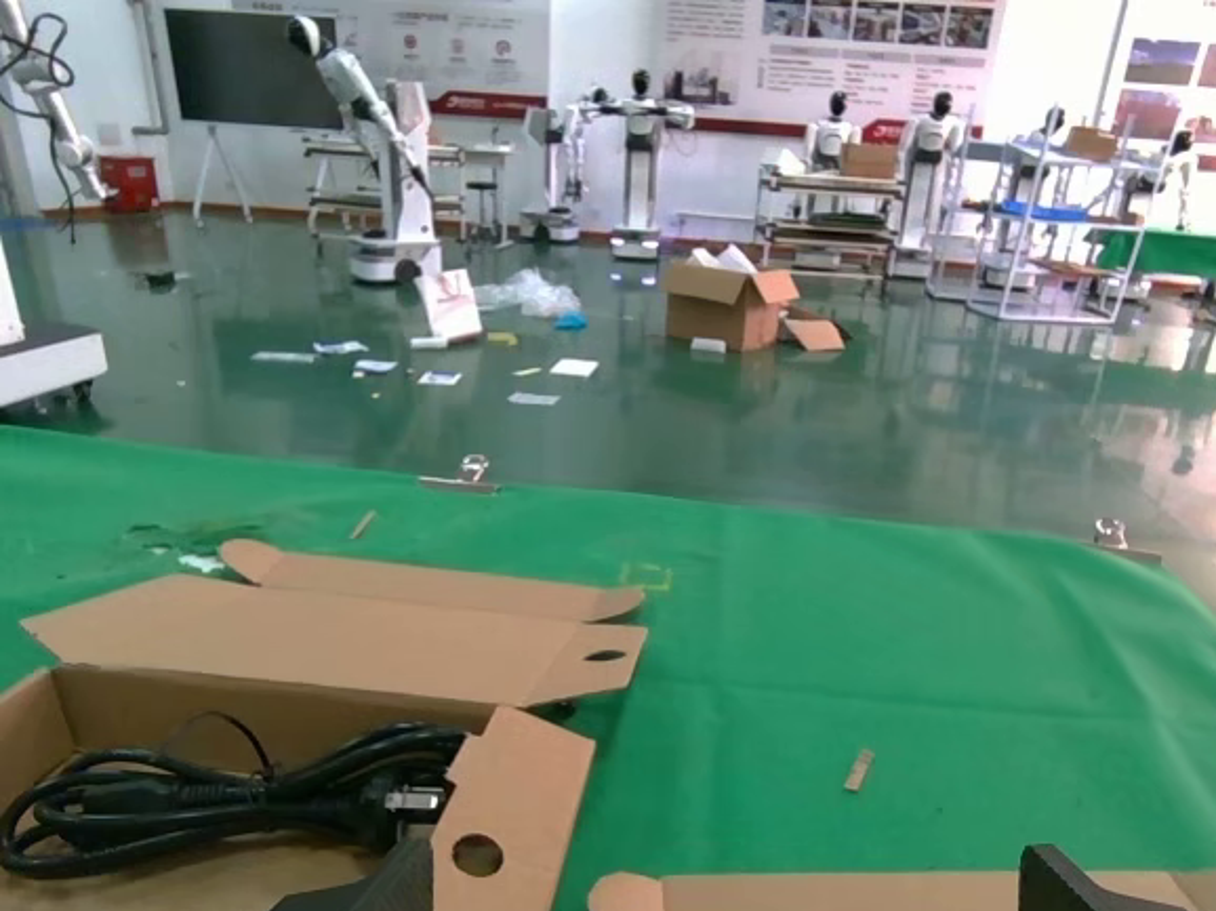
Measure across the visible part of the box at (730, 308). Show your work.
Physical size ≈ 56.8 cm
Opposite edges: (667, 304), (778, 312)
Size in pixels = √((778 − 667)² + (312 − 304)²) = 111 px
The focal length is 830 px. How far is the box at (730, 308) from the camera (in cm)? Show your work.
Distance = focal length × physical size / size in pixels = 830 × 56.8 / 111 = 424.7 cm
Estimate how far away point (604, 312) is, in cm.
464.7
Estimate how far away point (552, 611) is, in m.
0.563
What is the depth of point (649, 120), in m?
5.743
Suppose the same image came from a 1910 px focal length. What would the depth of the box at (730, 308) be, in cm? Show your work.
Distance = focal length × physical size / size in pixels = 1910 × 56.8 / 111 = 977.4 cm
